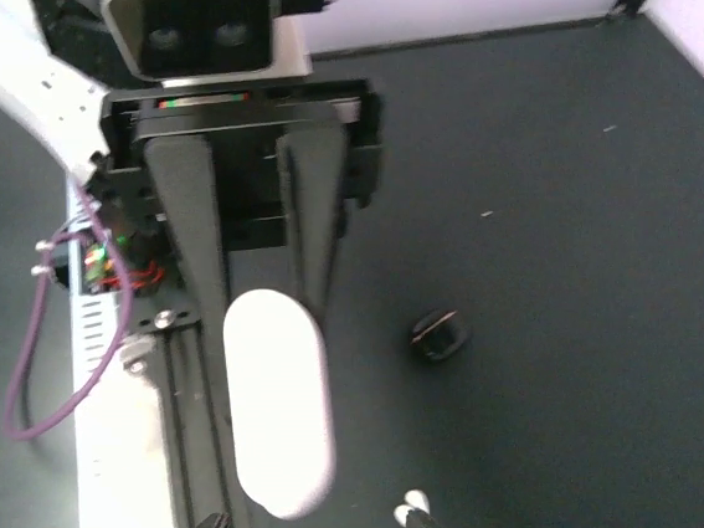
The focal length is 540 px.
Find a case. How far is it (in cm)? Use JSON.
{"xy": [278, 399], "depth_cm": 15.9}
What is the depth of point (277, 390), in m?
0.159
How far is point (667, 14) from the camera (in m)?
0.802
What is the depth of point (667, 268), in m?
0.565
